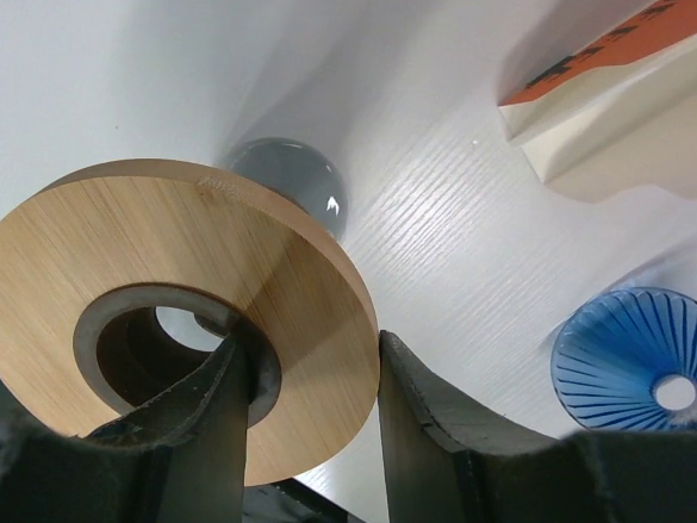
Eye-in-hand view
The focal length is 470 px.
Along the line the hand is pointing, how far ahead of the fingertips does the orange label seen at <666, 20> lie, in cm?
Roughly 12.0 cm ahead of the tips.

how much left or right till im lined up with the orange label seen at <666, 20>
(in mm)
Approximately 141 mm right.

